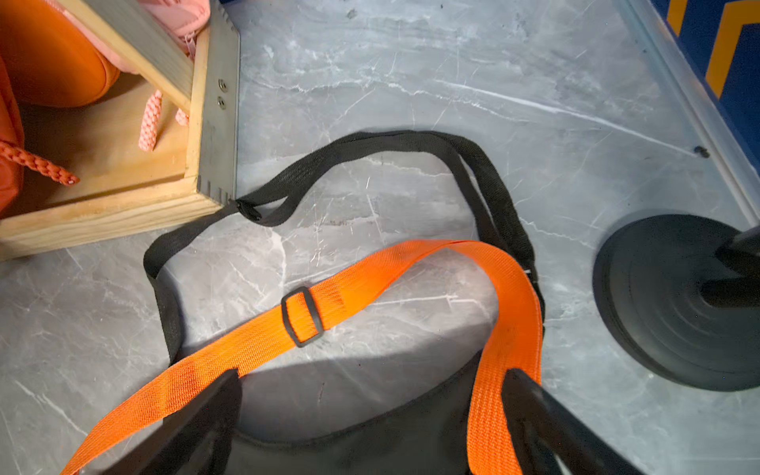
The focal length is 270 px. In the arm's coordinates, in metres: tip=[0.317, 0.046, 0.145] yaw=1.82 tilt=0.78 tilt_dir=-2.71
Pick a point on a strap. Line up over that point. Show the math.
Strap: pixel (257, 342)
Going straight down, the gripper lands at: (400, 348)
Error right in the picture ≈ -0.125 m
Error up in the picture ≈ 0.002 m
Picture right, in the arm's axes = (cos(yaw), sin(yaw)) = (cos(1.82), sin(1.82)) = (-0.247, 0.969)
Picture up, in the arm's axes = (-sin(yaw), cos(yaw)) = (-0.969, -0.247)
Move = error right × picture right + error up × picture up = -0.125 × (-0.247, 0.969) + 0.002 × (-0.969, -0.247) = (0.029, -0.122) m
New position = tip + move = (0.317, 0.046) + (0.029, -0.122) = (0.346, -0.076) m
Length of the move = √(0.029² + (-0.122)²) = 0.125 m
Lined up already (within 0.02 m)? 0.125 ≥ 0.02, so no
